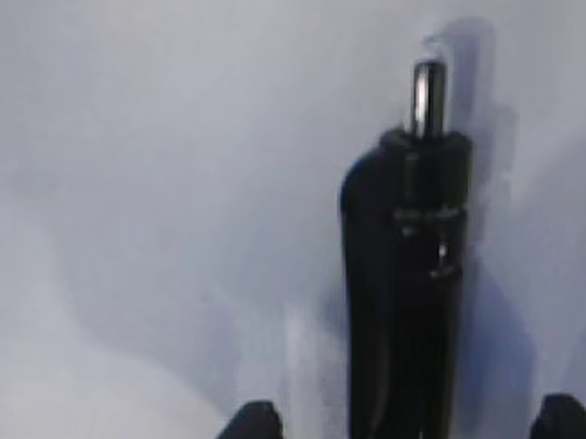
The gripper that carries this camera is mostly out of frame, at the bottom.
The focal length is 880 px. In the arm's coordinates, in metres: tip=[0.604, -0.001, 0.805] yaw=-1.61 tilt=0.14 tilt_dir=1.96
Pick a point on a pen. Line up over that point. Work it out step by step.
Pen: pixel (407, 382)
Where the gripper would land: (400, 424)
Gap right in the image ≈ 0.001 m
Gap up in the image ≈ 0.009 m
Image right, in the arm's axes = (cos(yaw), sin(yaw)) = (cos(-1.61), sin(-1.61)) = (-0.039, -0.999)
Image up, in the arm's axes = (-sin(yaw), cos(yaw)) = (0.999, -0.039)
Move = gap right × image right + gap up × image up = 0.001 × (-0.039, -0.999) + 0.009 × (0.999, -0.039) = (0.009, -0.001) m
Goal = tip + move = (0.604, -0.001) + (0.009, -0.001) = (0.613, -0.002) m
Length of the move = √(0.009² + (-0.001)²) = 0.009 m
Lined up before moving (within 0.02 m)? 0.009 < 0.02, so yes
